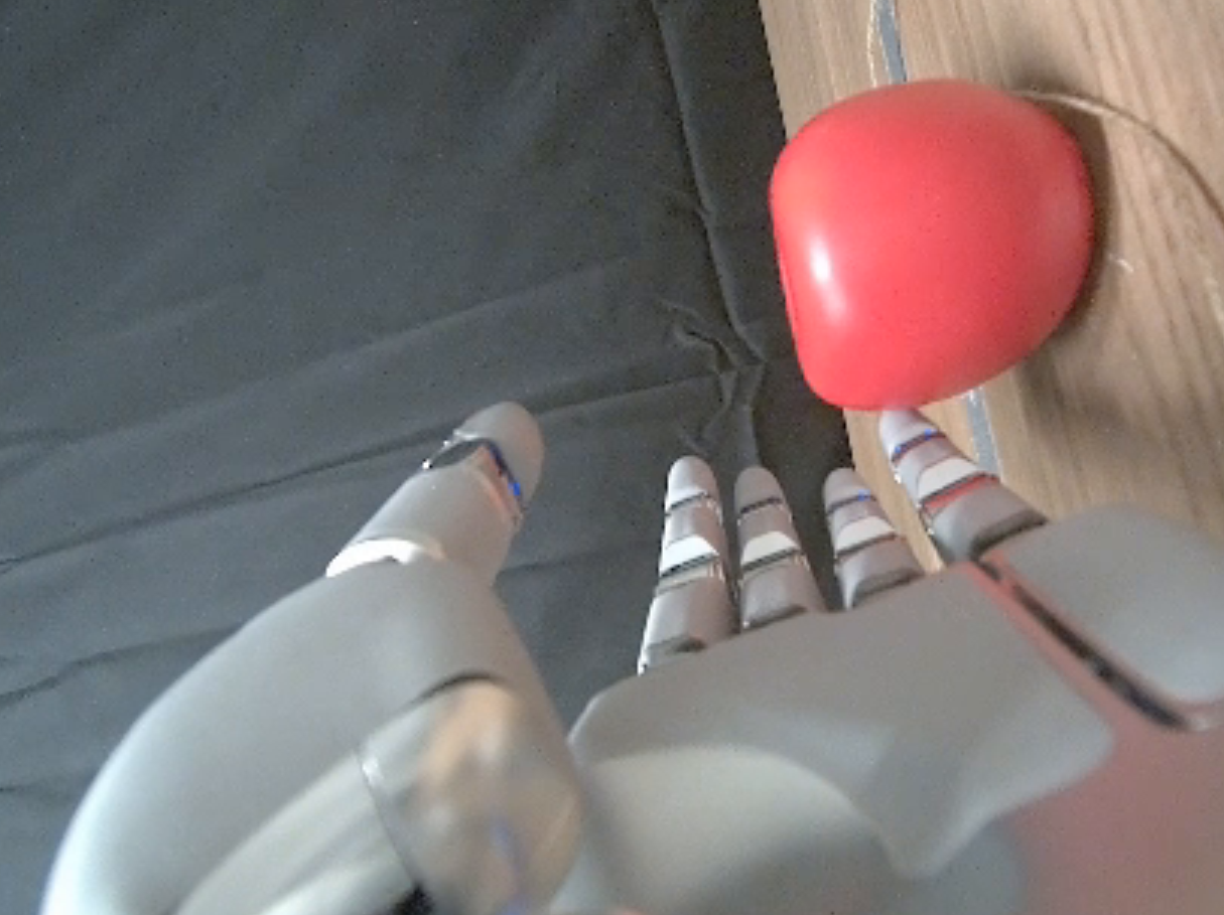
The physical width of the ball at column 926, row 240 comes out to 0.070 m.
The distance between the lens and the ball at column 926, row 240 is 0.141 m.
